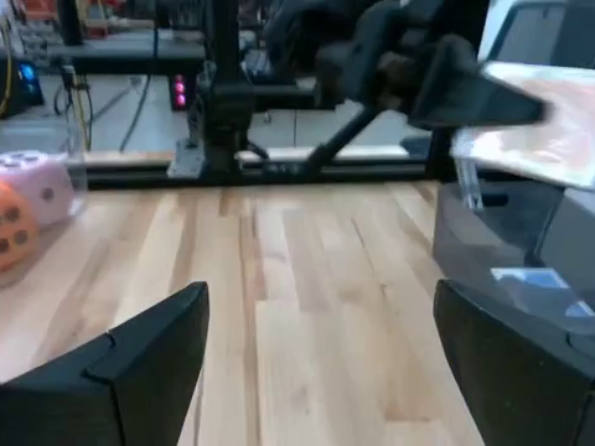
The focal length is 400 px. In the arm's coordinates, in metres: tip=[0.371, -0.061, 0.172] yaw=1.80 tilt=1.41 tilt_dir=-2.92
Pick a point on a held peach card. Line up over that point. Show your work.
Held peach card: pixel (559, 112)
Going straight down, the gripper lands: below the picture
Offset right in the picture ≈ 0.151 m
Offset up in the picture ≈ 0.154 m
Picture right, in the arm's axes = (cos(yaw), sin(yaw)) = (cos(1.80), sin(1.80)) = (-0.227, 0.974)
Picture up, in the arm's axes = (-sin(yaw), cos(yaw)) = (-0.974, -0.227)
Move = offset right × picture right + offset up × picture up = 0.151 × (-0.227, 0.974) + 0.154 × (-0.974, -0.227) = (-0.184, 0.112) m
Target = tip + move = (0.371, -0.061) + (-0.184, 0.112) = (0.187, 0.051) m
Distance to move = √((-0.184)² + 0.112²) = 0.215 m
Lined up already (within 0.02 m)? 0.215 ≥ 0.02, so no
